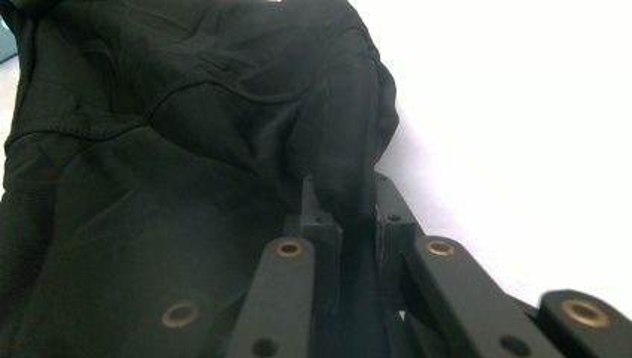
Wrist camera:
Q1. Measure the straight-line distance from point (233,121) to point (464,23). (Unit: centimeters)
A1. 18

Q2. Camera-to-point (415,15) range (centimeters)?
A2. 24

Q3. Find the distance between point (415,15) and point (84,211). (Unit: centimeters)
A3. 25

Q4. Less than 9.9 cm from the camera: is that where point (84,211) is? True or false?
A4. false

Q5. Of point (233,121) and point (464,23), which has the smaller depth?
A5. point (233,121)

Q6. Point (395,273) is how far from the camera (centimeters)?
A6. 8

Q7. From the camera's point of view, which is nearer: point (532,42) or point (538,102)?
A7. point (538,102)

